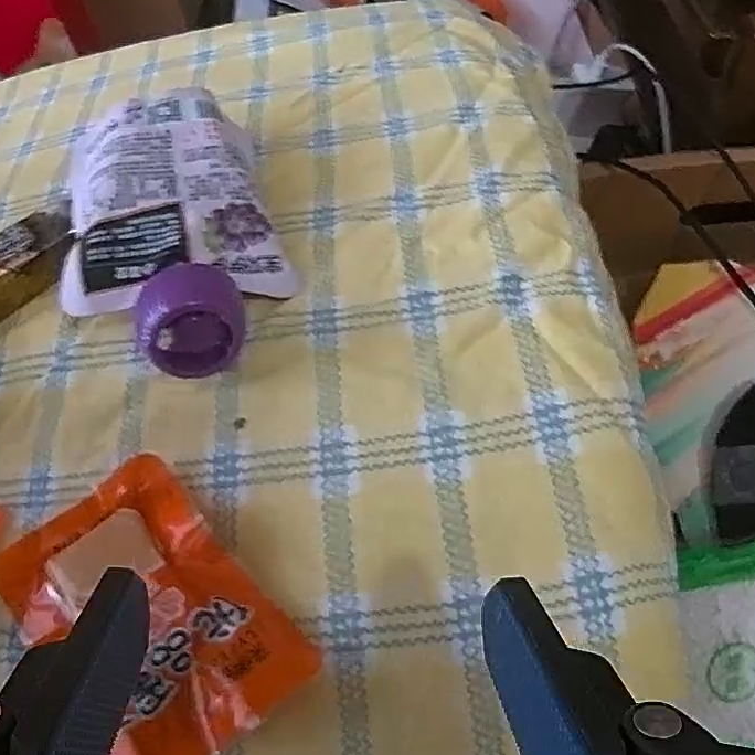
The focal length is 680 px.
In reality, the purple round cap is 3.0 cm wide.
